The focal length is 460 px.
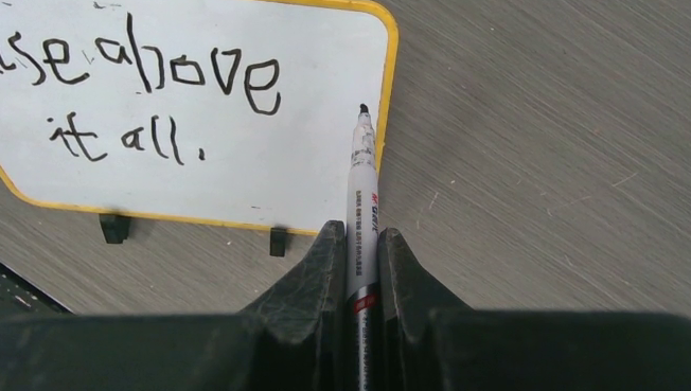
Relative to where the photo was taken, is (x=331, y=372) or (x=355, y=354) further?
(x=355, y=354)

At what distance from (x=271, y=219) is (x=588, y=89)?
323mm

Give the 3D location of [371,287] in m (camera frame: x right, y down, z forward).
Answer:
(0.007, 0.024, 0.121)

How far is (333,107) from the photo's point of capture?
0.968ft

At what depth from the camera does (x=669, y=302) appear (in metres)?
0.418

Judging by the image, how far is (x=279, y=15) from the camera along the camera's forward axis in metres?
0.253

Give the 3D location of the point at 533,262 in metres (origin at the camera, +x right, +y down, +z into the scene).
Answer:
(0.176, 0.062, 0.421)

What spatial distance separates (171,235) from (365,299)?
13.69 inches

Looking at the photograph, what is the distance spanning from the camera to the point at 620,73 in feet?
1.394

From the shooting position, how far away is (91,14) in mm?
264

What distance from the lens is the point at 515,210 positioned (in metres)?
0.423

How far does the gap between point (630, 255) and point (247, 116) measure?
371 mm

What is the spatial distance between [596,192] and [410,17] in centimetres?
24.4

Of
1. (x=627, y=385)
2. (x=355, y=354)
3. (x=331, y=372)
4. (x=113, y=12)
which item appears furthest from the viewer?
(x=113, y=12)

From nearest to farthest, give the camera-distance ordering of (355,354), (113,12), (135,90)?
(355,354) → (113,12) → (135,90)

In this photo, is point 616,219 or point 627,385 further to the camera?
point 616,219

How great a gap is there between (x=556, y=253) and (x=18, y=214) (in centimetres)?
49.4

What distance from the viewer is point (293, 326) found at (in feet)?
0.233

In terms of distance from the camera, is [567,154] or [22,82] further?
[567,154]

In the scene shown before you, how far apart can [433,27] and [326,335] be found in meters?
0.406

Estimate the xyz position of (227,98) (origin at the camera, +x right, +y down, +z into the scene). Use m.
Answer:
(-0.076, -0.063, 0.299)

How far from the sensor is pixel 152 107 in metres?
0.312

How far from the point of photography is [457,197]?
1.391ft
